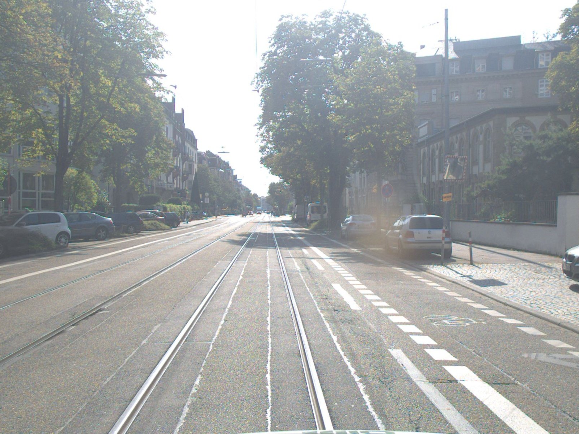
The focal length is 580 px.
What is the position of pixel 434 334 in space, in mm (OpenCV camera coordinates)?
(1845, 1428, 7351)

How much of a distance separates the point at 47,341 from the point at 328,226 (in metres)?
41.3

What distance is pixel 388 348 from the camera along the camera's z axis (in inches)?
260

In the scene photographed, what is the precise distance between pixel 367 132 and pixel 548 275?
15.2 metres

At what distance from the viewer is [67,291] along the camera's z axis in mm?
10789

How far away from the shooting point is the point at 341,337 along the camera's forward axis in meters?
7.01

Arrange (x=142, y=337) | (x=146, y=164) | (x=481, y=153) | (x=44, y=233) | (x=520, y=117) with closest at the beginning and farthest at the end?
(x=142, y=337), (x=44, y=233), (x=520, y=117), (x=481, y=153), (x=146, y=164)

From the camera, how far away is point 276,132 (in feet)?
168

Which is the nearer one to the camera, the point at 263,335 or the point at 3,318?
the point at 263,335

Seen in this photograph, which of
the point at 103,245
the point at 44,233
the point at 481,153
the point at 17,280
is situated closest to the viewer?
the point at 17,280

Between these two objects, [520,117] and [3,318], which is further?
[520,117]

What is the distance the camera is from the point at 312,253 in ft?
67.2

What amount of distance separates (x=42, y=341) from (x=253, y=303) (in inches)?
135

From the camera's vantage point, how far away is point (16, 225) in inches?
790

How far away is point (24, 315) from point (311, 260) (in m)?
10.3

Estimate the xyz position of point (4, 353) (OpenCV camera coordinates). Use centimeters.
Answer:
(-292, 134, 617)

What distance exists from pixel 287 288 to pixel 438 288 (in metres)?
3.20

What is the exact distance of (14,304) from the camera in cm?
939

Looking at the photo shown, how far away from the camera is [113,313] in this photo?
8483 millimetres

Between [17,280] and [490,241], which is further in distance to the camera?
[490,241]

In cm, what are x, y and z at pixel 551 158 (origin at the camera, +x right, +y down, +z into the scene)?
(1368, -293, 2988)

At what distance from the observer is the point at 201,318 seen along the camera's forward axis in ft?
27.1

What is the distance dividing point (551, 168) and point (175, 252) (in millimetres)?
20475
